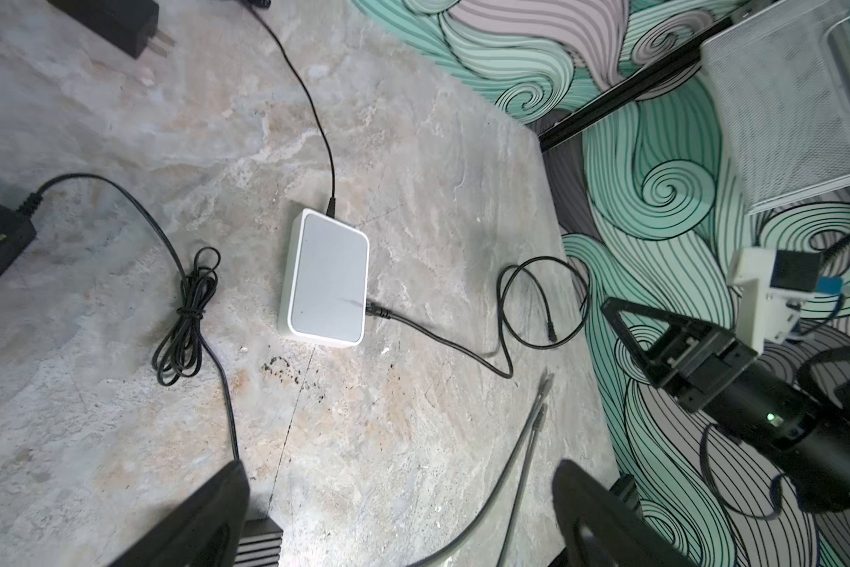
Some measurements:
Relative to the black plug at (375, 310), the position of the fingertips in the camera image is lower.
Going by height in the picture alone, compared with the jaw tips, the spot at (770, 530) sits lower.
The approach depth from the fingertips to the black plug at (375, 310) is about 214 millimetres.
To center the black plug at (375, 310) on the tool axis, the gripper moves 21 millimetres left and 70 millimetres down.
